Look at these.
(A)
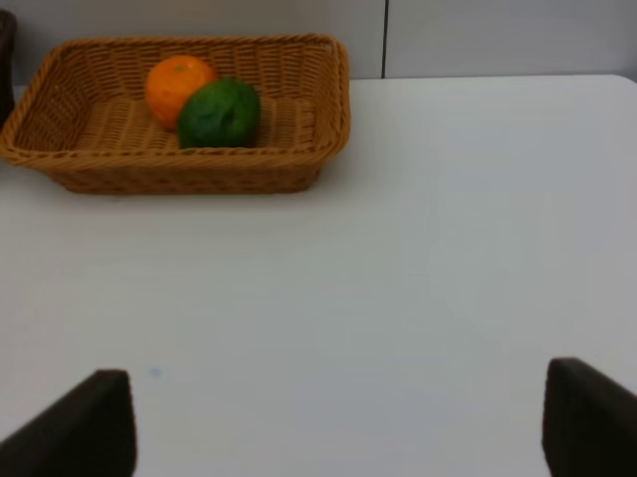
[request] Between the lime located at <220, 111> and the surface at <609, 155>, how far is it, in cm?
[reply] 36.2
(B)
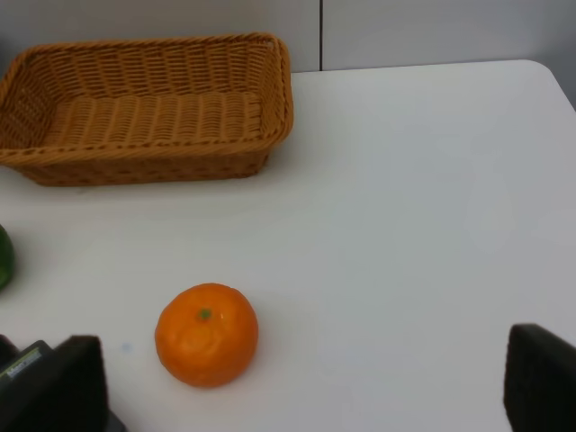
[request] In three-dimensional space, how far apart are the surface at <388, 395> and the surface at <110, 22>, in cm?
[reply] 50.0
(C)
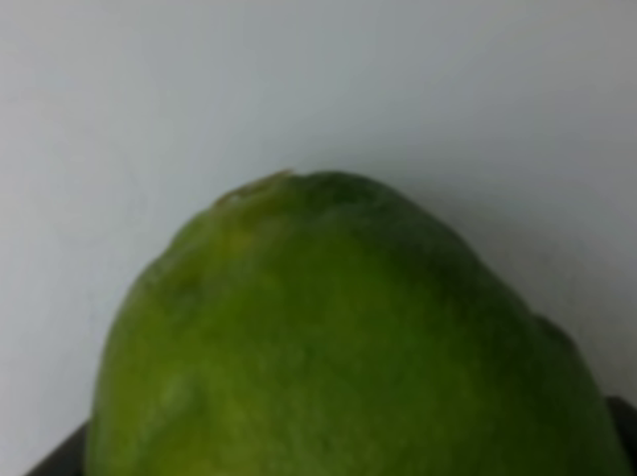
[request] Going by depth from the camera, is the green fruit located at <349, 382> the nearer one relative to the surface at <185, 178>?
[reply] yes
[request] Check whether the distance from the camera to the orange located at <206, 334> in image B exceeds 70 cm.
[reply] no
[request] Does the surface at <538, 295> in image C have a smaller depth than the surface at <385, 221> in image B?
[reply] yes
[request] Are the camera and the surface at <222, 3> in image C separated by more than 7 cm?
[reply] yes
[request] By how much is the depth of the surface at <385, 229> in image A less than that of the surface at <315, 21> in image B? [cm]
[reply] 11.7
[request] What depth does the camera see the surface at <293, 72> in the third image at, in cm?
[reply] 14.2
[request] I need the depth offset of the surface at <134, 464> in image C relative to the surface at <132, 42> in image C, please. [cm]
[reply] -6.3
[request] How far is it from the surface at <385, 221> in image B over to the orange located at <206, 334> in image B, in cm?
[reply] 21.0
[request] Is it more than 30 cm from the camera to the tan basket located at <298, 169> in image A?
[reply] yes
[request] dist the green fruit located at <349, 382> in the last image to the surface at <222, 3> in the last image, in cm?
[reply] 9.1
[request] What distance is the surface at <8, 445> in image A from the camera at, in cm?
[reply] 8.9
